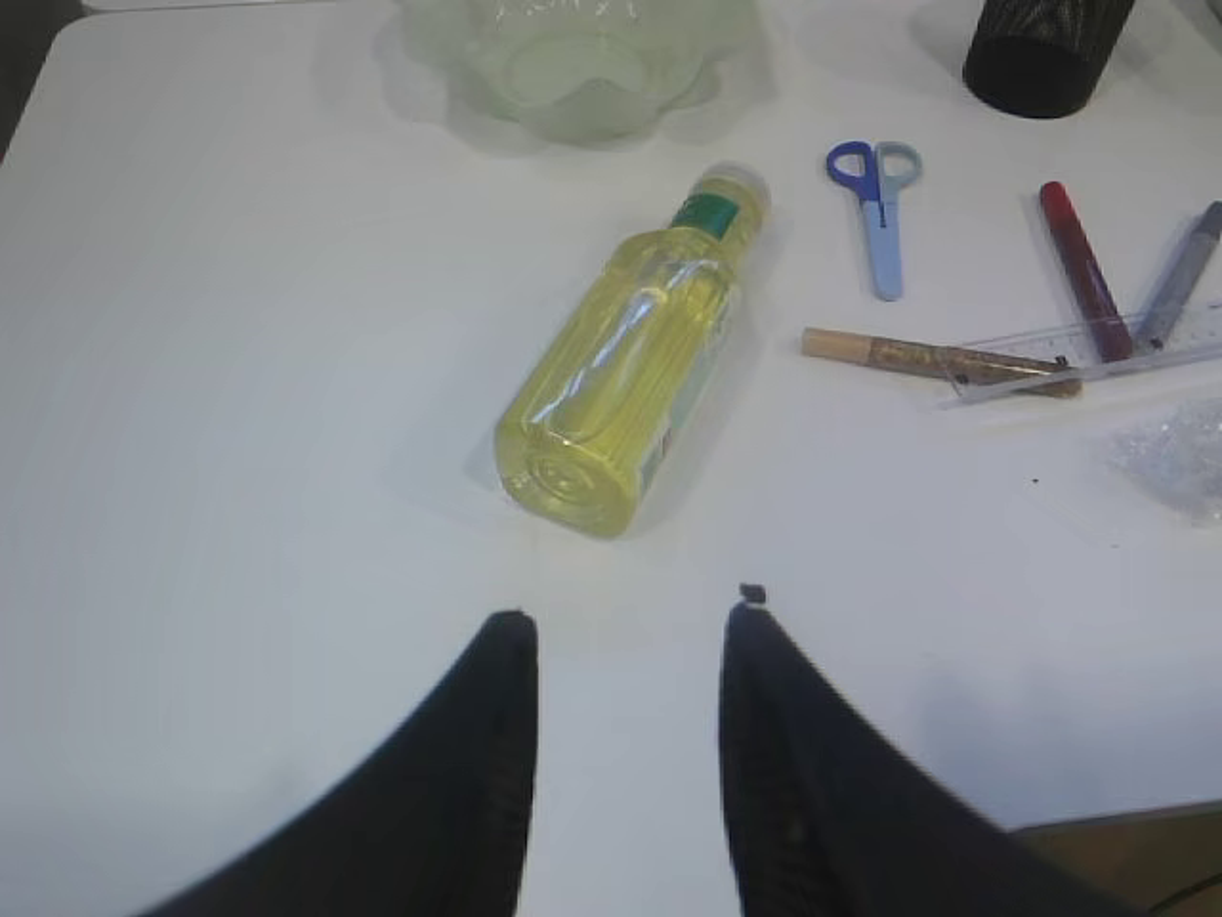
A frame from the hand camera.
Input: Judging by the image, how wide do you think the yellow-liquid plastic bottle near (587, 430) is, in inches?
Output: 2.5
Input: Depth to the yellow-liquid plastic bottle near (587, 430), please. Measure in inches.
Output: 14.2
